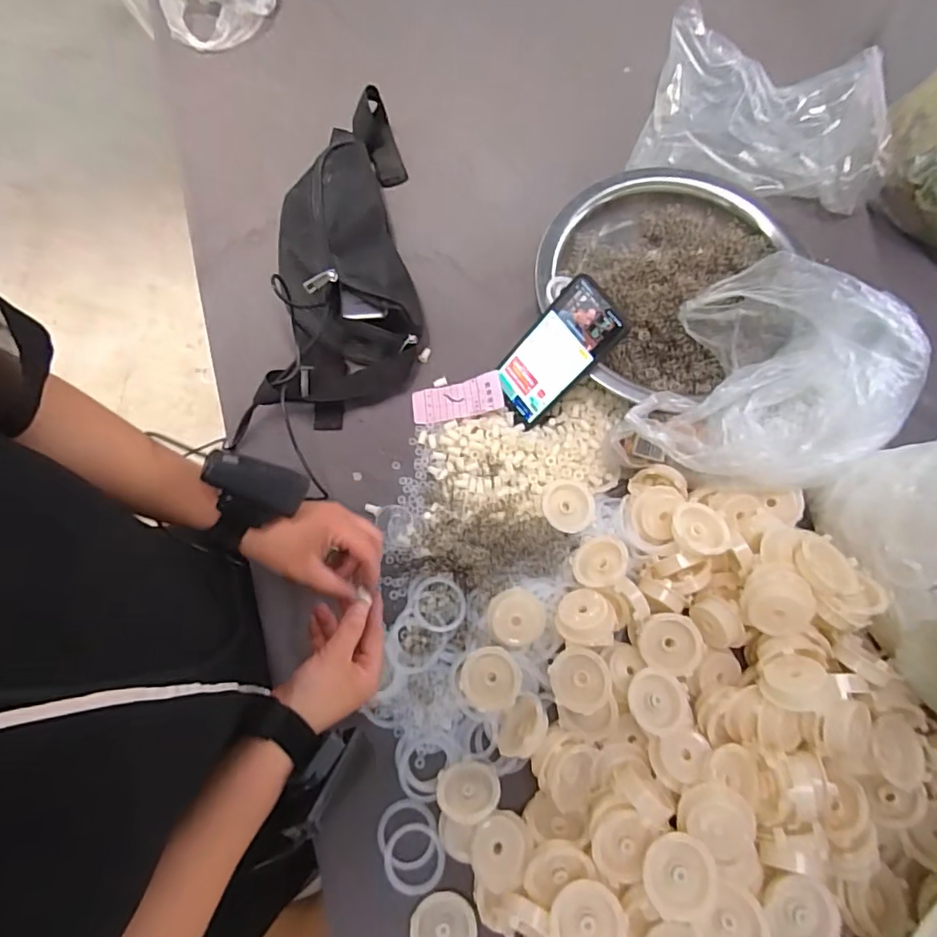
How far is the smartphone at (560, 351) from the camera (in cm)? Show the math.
Edge pixels: (607, 297), (506, 405)
Physical span parallel to the image plane ≈ 15.5 cm
Apparent span = √((607 − 506)² + (405 − 297)²) = 148 px
Focal length ≈ 530 px
Distance = focal length × physical span / apparent span = 530 × 15.5 / 148 = 55.5 cm
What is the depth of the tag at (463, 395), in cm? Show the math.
Edge pixels: (412, 413), (502, 389)
Physical span parallel to the image plane ≈ 10.4 cm
Apparent span = √((502 − 412)² + (413 − 389)²) = 93 px
Distance = focal length × physical span / apparent span = 530 × 10.4 / 93 = 59.3 cm
